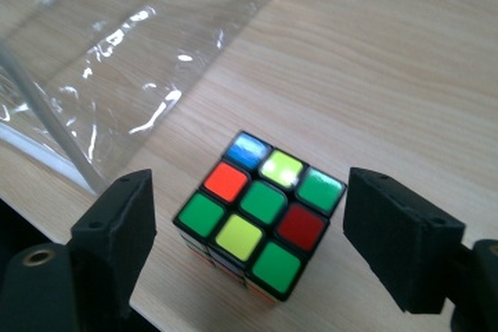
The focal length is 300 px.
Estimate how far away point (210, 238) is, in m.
0.13
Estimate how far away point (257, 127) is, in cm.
21.7
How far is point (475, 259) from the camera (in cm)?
6.2
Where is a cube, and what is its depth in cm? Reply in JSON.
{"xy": [251, 220], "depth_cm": 13.1}
